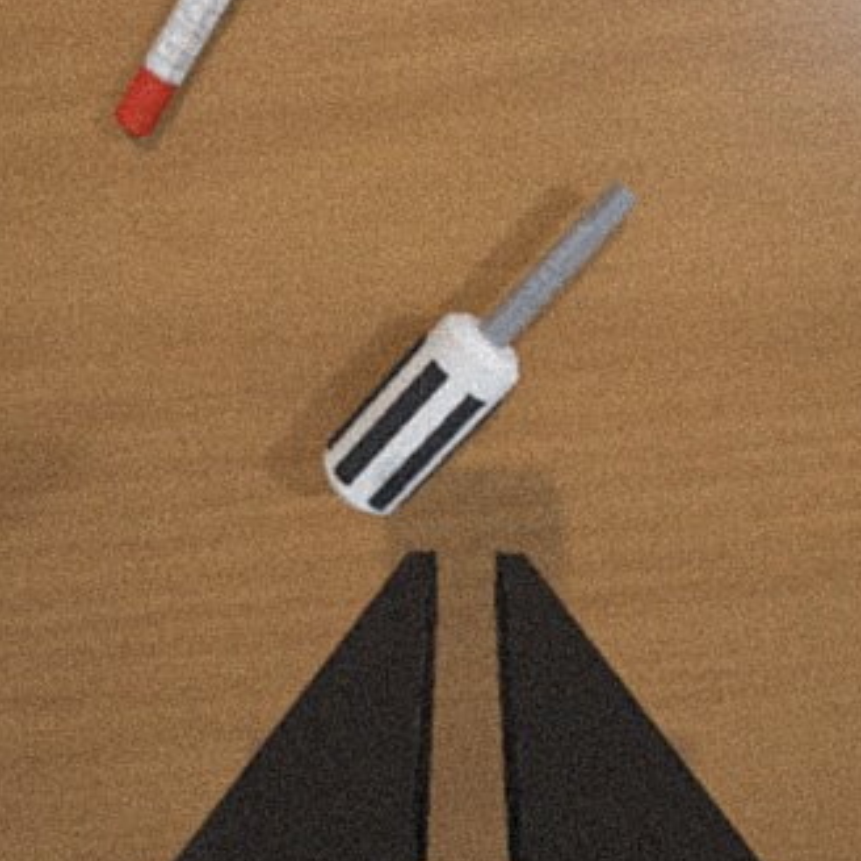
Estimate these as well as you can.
The forward offset of the screwdriver seen at (452, 376) from the gripper's fingertips along the tool axis is 0.068 metres.
